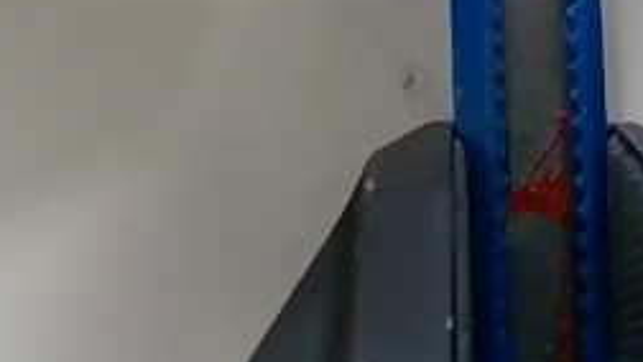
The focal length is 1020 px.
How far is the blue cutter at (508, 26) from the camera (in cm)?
10.1
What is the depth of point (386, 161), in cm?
8.4
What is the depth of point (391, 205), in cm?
7.6
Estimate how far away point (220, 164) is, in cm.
11.6
